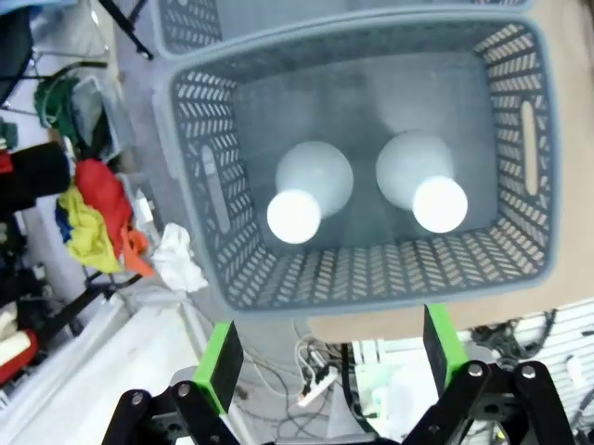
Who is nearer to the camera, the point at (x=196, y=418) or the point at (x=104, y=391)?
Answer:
point at (x=196, y=418)
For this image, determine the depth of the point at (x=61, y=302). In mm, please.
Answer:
1789
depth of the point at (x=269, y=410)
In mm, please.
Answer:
1750
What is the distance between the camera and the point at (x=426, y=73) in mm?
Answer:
309
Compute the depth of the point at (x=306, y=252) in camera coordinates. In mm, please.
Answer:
392
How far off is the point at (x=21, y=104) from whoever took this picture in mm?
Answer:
1237
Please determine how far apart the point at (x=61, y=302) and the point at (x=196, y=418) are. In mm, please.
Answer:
2333
